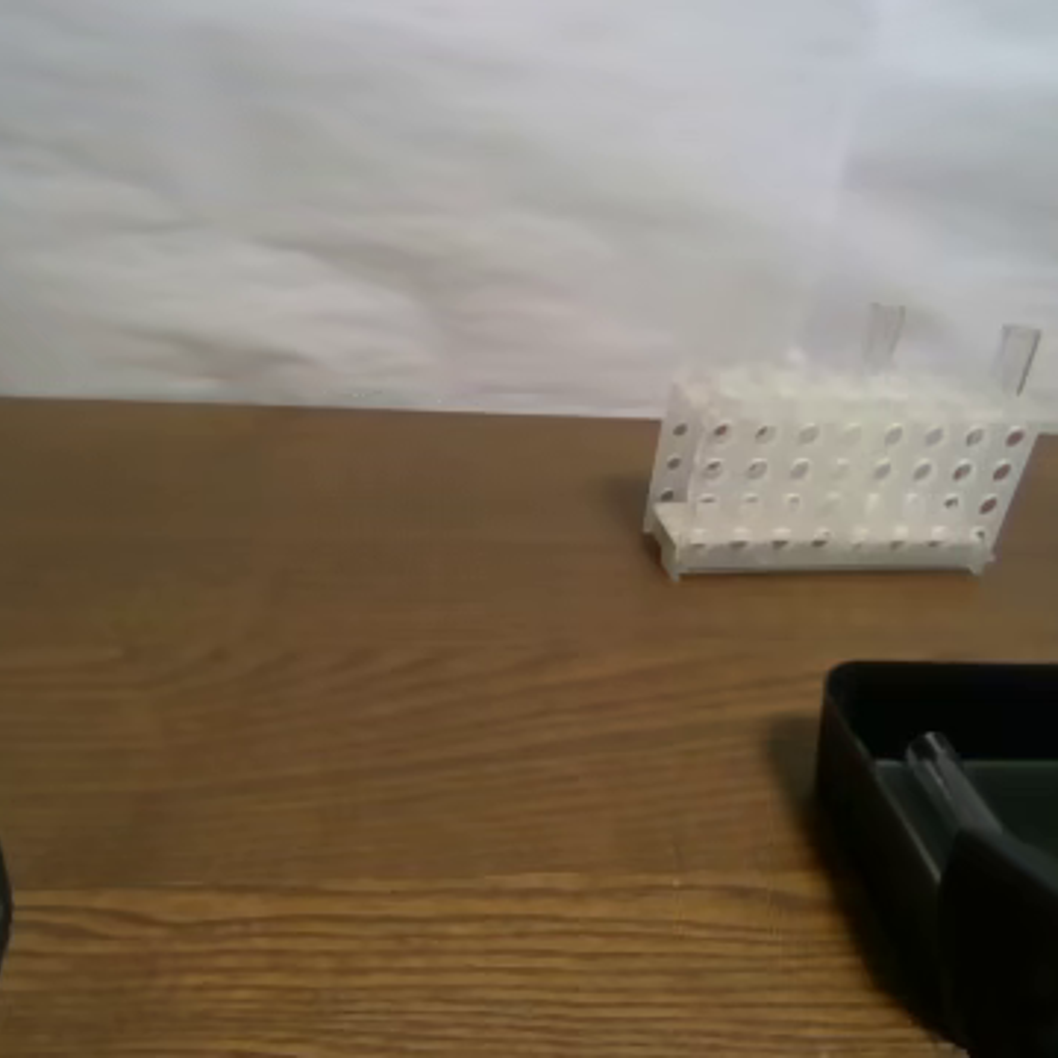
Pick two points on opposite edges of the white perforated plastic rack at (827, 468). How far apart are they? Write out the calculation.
Physical size ≈ 18.4 cm
Edges: (661, 446), (1037, 438)
Size in the image = √((1037 - 661)² + (446 - 438)²) = 376 px
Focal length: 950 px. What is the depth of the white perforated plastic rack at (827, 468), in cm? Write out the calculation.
Depth = focal length · physical size / size in the image = 950 · 18.4 / 376 = 46.5 cm
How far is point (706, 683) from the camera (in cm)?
40.9
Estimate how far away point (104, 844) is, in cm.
31.1
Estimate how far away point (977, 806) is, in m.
0.343
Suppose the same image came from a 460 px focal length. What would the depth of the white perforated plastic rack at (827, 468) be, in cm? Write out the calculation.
Depth = focal length · physical size / size in the image = 460 · 18.4 / 376 = 22.5 cm
